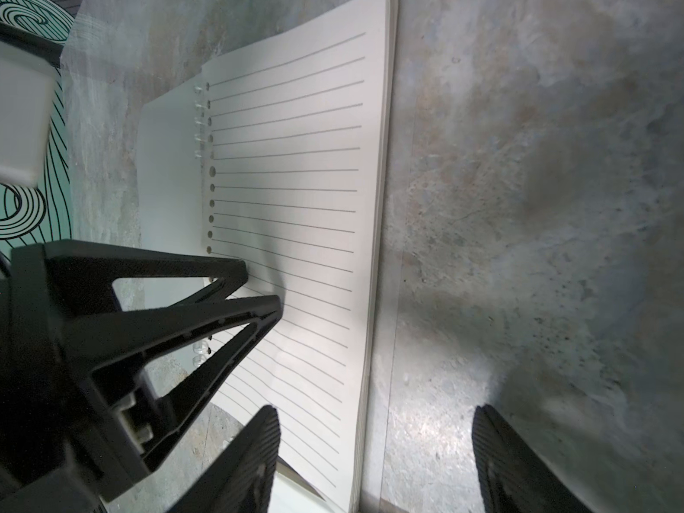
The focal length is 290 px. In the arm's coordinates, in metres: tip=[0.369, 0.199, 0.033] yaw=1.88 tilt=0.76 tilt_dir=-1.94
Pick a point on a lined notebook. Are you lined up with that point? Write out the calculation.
Lined notebook: at (295, 94)
Going straight down, the gripper lands at: (415, 388)
Gap right in the image ≈ -0.068 m
Gap up in the image ≈ 0.129 m
Image right, in the arm's axes = (cos(yaw), sin(yaw)) = (cos(1.88), sin(1.88)) = (-0.304, 0.953)
Image up, in the arm's axes = (-sin(yaw), cos(yaw)) = (-0.953, -0.304)
Move = gap right × image right + gap up × image up = -0.068 × (-0.304, 0.953) + 0.129 × (-0.953, -0.304) = (-0.102, -0.104) m
Target = tip + move = (0.369, 0.199) + (-0.102, -0.104) = (0.267, 0.095) m
Length of the move = √((-0.102)² + (-0.104)²) = 0.146 m
Lined up (within 0.02 m)? 0.146 ≥ 0.02, so no
